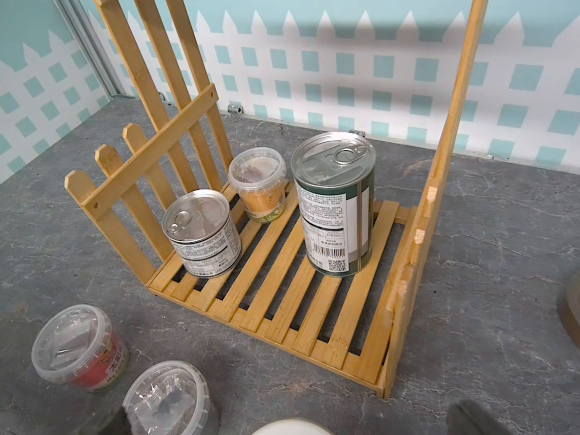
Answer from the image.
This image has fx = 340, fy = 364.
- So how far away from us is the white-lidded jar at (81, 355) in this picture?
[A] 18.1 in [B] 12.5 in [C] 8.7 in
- B
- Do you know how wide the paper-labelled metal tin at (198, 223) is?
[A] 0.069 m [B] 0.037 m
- A
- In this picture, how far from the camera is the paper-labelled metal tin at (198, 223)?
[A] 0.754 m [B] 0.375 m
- B
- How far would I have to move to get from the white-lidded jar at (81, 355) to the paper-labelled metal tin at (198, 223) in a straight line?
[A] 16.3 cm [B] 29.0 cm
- A
